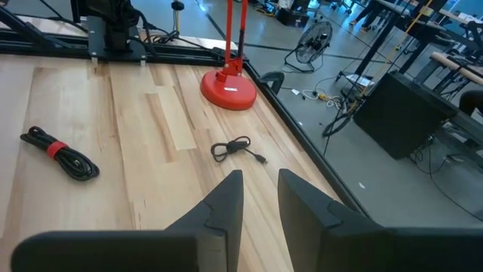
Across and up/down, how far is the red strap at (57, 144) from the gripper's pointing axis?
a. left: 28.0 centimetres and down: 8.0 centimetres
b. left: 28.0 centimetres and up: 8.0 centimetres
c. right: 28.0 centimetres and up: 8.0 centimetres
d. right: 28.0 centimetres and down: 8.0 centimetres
a.
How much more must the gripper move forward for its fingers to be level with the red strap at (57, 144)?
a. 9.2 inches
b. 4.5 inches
a.
